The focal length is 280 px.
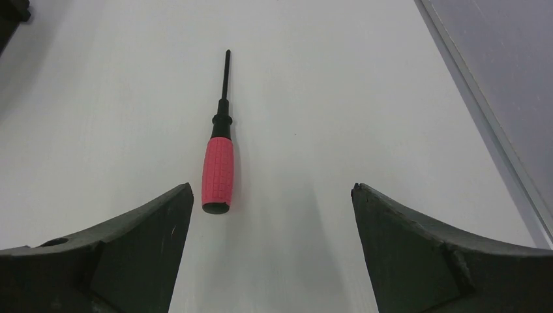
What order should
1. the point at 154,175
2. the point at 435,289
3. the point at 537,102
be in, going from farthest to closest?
the point at 537,102 → the point at 154,175 → the point at 435,289

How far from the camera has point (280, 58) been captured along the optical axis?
282mm

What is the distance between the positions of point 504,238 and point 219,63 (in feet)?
0.940

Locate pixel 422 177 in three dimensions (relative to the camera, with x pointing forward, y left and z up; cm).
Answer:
(23.9, -12.6, -1.7)

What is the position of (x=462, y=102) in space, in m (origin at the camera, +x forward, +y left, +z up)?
(0.283, -0.190, 0.056)

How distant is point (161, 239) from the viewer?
0.354ft

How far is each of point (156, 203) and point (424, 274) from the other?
96 millimetres

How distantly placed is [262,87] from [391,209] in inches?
7.43

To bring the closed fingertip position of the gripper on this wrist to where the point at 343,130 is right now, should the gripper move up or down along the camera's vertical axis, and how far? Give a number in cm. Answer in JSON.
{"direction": "up", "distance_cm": 4.1}

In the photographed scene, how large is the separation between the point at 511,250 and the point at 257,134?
0.195 m

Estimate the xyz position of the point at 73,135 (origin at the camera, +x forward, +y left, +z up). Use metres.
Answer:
(0.221, 0.159, 0.018)

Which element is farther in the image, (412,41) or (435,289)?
(412,41)

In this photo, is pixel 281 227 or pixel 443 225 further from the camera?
pixel 281 227

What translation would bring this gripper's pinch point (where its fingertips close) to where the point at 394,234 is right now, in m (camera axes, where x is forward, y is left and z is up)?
(-0.052, -0.043, -0.010)

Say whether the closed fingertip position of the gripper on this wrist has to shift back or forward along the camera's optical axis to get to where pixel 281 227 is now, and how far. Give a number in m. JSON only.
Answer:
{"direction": "forward", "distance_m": 0.059}

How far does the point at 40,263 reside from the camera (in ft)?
0.174

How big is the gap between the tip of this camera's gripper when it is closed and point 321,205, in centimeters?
8.2

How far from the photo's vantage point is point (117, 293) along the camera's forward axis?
0.258 ft

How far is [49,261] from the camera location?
0.055 metres

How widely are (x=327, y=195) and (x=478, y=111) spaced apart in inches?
7.99

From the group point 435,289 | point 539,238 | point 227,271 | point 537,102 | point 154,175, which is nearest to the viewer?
point 435,289

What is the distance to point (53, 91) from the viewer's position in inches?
9.28

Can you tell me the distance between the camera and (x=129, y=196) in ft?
0.672

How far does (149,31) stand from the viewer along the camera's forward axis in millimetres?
278

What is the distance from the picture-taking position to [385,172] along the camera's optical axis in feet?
0.781

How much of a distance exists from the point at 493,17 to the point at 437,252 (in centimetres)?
36.4

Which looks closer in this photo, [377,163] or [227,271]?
[227,271]
